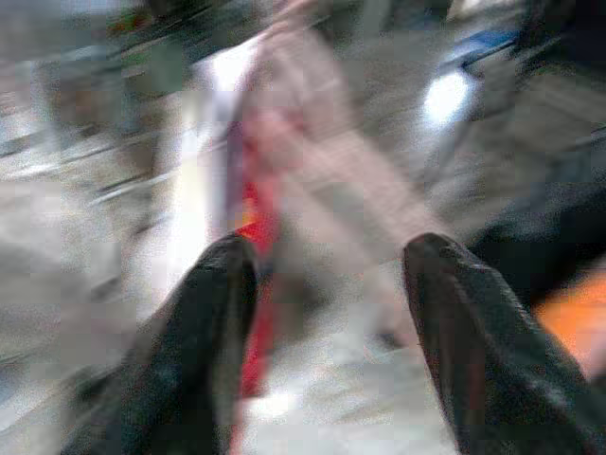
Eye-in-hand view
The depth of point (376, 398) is 84.9 cm.
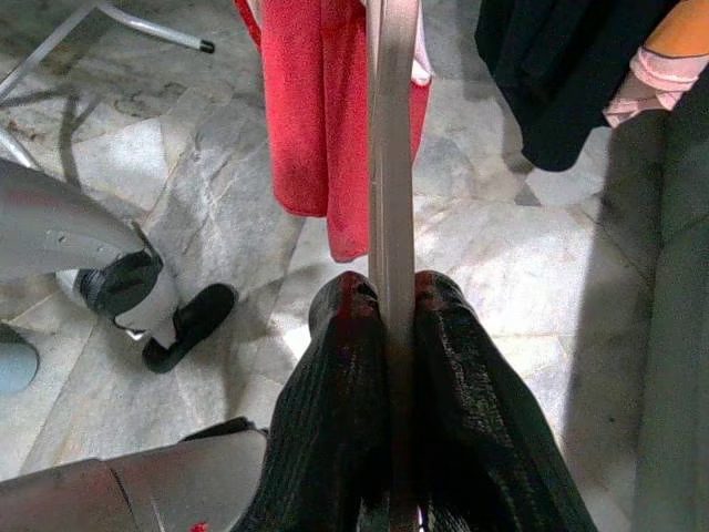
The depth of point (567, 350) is 74.2 cm.
